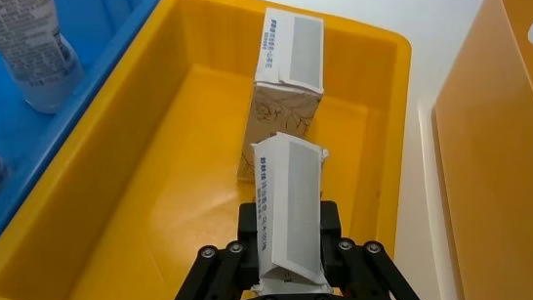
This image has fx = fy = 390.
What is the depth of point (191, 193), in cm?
26.2
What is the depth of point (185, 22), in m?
0.284
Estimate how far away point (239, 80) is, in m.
0.316
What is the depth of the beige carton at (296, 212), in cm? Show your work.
Physical span ≈ 2.6 cm
Endpoints: (256, 214), (320, 212)
Span in pixels = √((320 - 256)² + (214 - 212)²) = 64 px
Distance from the camera = focal length × physical span / span in pixels = 390 × 2.6 / 64 = 15.8 cm
